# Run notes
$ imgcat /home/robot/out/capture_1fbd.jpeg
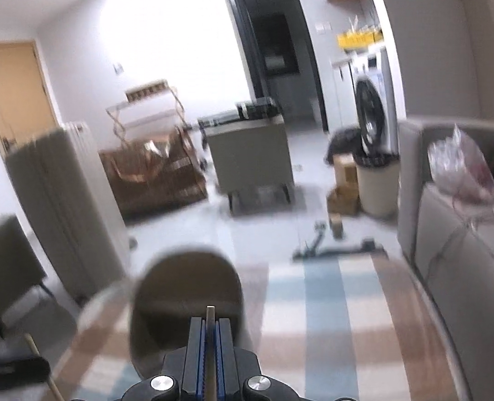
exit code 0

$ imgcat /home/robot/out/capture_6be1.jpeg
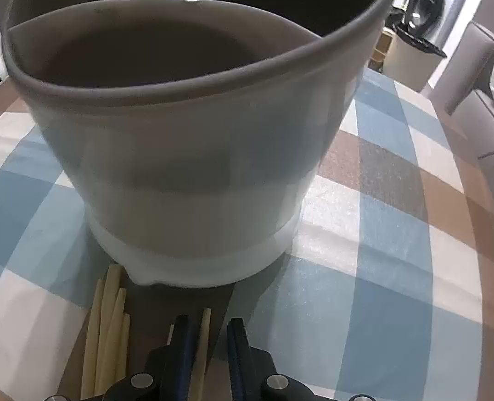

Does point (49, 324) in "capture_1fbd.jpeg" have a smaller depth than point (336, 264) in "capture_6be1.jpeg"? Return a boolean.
False
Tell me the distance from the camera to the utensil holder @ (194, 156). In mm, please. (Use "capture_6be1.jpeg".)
58 mm.
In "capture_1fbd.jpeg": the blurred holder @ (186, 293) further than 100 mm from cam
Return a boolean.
True
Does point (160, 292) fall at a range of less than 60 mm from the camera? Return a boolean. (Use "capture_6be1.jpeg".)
False
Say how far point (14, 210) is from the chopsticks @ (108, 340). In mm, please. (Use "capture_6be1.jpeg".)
110 mm.
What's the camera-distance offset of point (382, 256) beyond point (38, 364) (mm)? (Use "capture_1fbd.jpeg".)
373 mm.
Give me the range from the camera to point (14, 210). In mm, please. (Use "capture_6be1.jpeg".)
136 mm.
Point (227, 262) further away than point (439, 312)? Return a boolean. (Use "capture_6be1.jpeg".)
False
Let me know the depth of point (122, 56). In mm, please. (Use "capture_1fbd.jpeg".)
2406 mm.
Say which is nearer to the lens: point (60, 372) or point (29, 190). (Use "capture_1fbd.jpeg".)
Point (60, 372).
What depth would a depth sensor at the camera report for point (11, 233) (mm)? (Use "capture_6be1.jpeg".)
127 mm.
